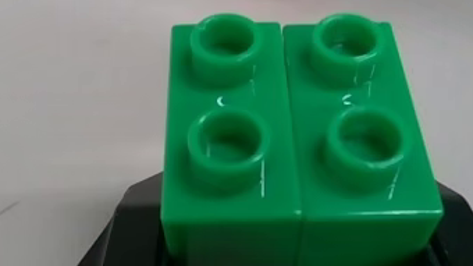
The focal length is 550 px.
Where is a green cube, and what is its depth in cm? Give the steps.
Location: (230, 202)
Endpoints: (166, 150), (294, 150)
Apparent span = 294 - 166 = 128 px
Physical span ≈ 1.6 cm
Depth = focal length · physical span / apparent span = 550 · 1.6 / 128 = 6.9 cm
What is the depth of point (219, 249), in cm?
6.9
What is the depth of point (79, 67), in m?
0.13
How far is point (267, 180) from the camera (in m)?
0.07
